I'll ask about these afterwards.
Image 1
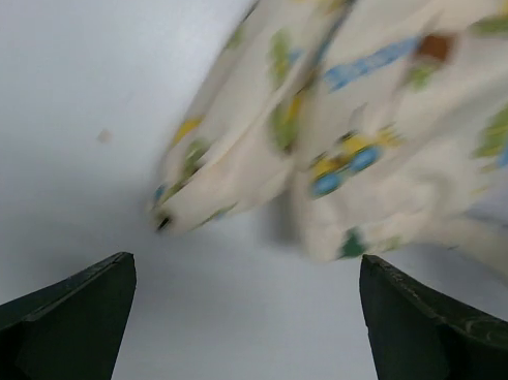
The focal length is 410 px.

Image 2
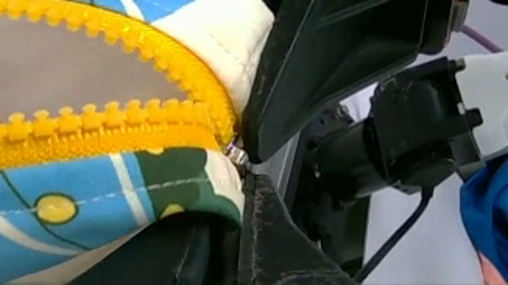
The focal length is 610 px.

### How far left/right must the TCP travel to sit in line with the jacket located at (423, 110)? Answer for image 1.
9.7 cm to the right, more or less.

